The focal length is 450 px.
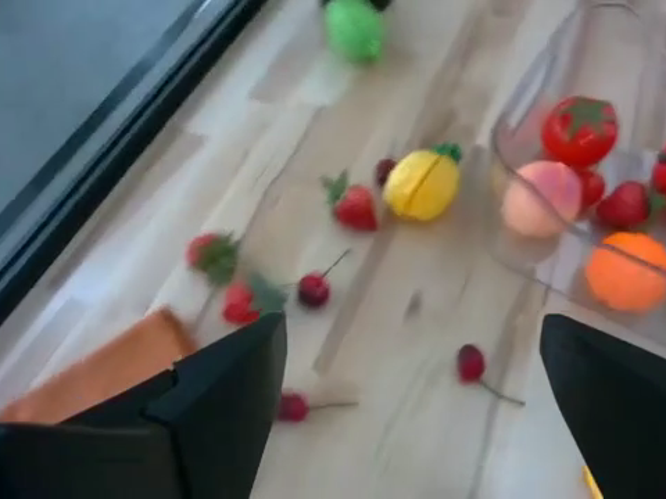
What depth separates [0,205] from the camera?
1.653 meters

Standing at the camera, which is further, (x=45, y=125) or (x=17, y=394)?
(x=45, y=125)

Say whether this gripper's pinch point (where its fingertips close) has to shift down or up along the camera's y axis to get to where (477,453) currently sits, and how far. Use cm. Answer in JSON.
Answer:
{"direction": "down", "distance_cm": 10.4}

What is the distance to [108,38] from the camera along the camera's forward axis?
2.032 metres

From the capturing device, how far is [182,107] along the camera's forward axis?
0.442 m

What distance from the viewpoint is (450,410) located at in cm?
27.6

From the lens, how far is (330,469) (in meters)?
0.272

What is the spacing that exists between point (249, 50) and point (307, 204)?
0.206 metres

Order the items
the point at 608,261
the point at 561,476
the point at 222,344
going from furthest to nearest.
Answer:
the point at 608,261 → the point at 561,476 → the point at 222,344

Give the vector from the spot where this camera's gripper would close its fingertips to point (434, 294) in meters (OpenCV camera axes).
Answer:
(0.053, 0.012, 0.207)

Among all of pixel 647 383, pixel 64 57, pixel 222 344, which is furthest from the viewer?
pixel 64 57

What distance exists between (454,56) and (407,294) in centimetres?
25.5

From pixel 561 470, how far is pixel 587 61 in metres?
0.359

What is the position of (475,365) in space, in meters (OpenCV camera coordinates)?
(0.089, 0.072, 0.272)

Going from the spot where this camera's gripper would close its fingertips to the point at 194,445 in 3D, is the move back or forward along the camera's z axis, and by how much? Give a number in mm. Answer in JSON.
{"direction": "back", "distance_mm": 43}

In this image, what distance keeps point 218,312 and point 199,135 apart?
179 millimetres

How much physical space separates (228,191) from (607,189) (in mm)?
306

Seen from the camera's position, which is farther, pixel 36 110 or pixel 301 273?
pixel 36 110

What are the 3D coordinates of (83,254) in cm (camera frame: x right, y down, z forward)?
(-19.7, 0.4, 37.5)

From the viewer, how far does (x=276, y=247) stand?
1.157ft

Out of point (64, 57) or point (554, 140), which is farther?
point (64, 57)

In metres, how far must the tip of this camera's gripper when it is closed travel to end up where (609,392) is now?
0.044

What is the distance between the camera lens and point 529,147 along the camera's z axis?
0.363 m

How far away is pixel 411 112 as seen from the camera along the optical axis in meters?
0.400

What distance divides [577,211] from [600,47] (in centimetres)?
22.4

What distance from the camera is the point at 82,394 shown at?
305 millimetres

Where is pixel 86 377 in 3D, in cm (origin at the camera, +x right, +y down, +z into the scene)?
(-16.2, 8.5, 31.0)
